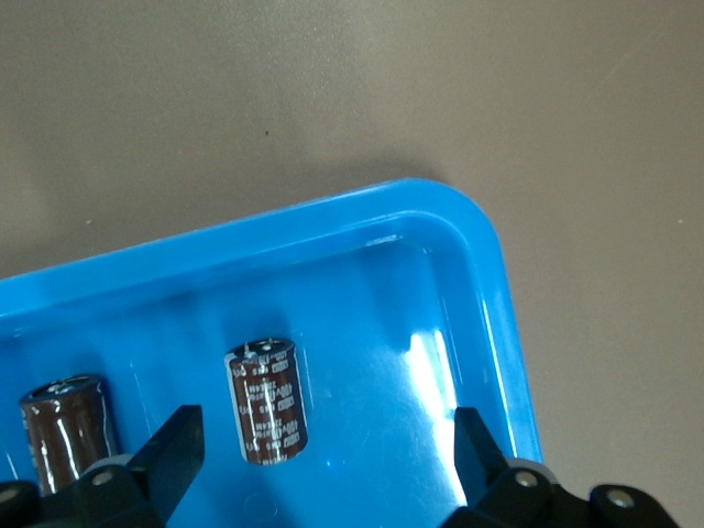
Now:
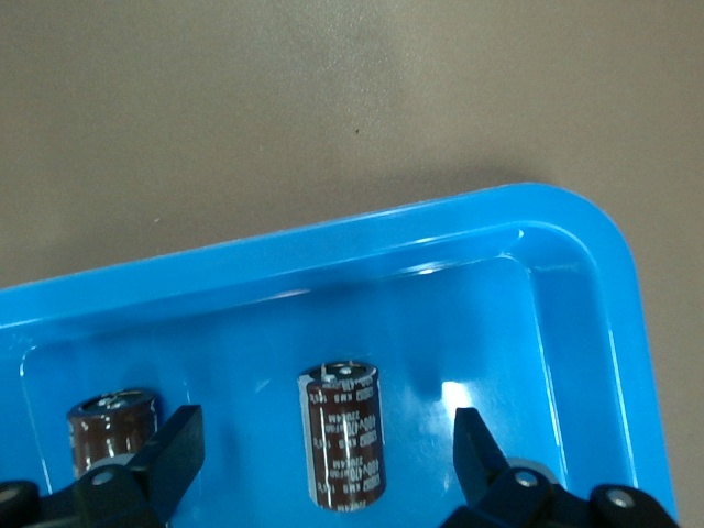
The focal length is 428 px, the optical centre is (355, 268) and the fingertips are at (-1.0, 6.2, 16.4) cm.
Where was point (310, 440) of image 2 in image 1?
[237, 408]
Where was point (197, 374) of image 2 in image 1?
[138, 357]
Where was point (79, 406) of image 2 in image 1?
[30, 393]
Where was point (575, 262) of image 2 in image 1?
[458, 247]
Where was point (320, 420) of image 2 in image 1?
[245, 390]
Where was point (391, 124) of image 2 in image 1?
[297, 125]
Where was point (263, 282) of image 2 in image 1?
[193, 273]
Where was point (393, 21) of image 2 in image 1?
[293, 29]
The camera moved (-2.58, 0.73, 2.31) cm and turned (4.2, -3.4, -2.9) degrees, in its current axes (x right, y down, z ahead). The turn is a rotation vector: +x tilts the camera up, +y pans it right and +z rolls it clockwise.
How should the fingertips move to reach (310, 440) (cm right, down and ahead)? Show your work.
Match in image 1: (237, 408)
Lens distortion: small
Corrected for the turn = (237, 408) rotated by (-4.2, 3.4, 2.9) degrees = (253, 436)
Shift in x = 253 - 310 = -57 px
Pixels from centre = 253 - 355 = -102 px
Depth = (focal length × move right - pixels from centre × move ahead) / shift = (428 × (-2.58) - (-102) × 2.31) / (-57) = (-1104.24 - (-235.62)) / (-57) = -868.62 / (-57) = 15.2 cm
Right of the camera = (x - centre x) × depth / focal length = (310 - 355) × 15.2 / 428 = -1.6 cm
Down from the camera = (y - centre y) × depth / focal length = (440 - 268) × 15.2 / 428 = 6.1 cm
From the fingertips = (right, down, depth) - fingertips = (-1.6, 6.1, 15.2) - (-1.0, 6.2, 16.4) = (-0.6, -0.1, -1.2) cm
Would closing now pinch that exact spot? yes
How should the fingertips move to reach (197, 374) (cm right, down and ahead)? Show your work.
Match in image 1: (138, 357)
Lens distortion: small
Corrected for the turn = (138, 357) rotated by (-4.2, 3.4, 2.9) degrees = (161, 377)
Shift in x = 161 - 197 = -36 px
Pixels from centre = 161 - 355 = -194 px
Depth = (focal length × move right - pixels from centre × move ahead) / shift = (428 × (-2.58) - (-194) × 2.31) / (-36) = (-1104.24 - (-448.14)) / (-36) = -656.1 / (-36) = 18.2 cm
Right of the camera = (x - centre x) × depth / focal length = (197 - 355) × 18.2 / 428 = -6.7 cm
Down from the camera = (y - centre y) × depth / focal length = (374 - 268) × 18.2 / 428 = 4.5 cm
From the fingertips = (right, down, depth) - fingertips = (-6.7, 4.5, 18.2) - (-1.0, 6.2, 16.4) = (-5.7, -1.7, 1.8) cm
Would closing now pinch that exact spot? no
